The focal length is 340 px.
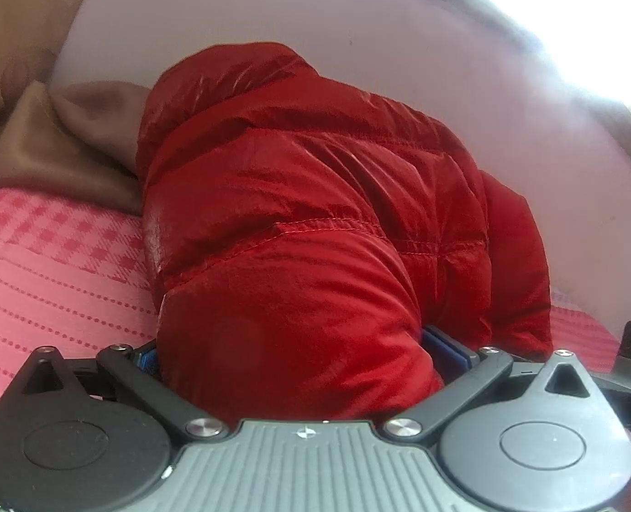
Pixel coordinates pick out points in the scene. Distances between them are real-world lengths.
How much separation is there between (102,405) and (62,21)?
55.3cm

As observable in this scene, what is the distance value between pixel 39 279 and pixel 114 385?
0.164m

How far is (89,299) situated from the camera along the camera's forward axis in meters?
0.184

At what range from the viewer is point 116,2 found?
32.1cm

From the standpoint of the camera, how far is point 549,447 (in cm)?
4.7

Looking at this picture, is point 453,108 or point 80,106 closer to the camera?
point 80,106

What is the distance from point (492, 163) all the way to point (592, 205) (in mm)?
241

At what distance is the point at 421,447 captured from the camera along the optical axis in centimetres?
5.5

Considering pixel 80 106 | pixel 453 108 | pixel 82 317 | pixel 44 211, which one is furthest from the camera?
pixel 453 108

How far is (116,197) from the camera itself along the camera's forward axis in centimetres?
26.1

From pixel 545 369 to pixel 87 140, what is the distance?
0.400 metres

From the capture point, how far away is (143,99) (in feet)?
1.002

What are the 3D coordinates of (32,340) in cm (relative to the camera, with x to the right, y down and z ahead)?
(-16.2, 5.1, 14.1)

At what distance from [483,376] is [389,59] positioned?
402mm

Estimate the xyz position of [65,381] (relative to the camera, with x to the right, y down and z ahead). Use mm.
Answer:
(-65, 33, 66)

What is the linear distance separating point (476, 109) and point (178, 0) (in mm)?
428

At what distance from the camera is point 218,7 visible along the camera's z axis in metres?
0.337

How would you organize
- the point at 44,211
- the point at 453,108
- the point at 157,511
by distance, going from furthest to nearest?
the point at 453,108, the point at 44,211, the point at 157,511

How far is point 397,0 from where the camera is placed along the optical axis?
322mm

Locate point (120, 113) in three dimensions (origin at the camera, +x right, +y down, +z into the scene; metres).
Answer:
(-0.206, -0.150, 0.294)

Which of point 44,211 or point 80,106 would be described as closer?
point 44,211

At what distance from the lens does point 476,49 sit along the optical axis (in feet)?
1.129

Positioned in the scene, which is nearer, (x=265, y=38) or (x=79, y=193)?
(x=79, y=193)
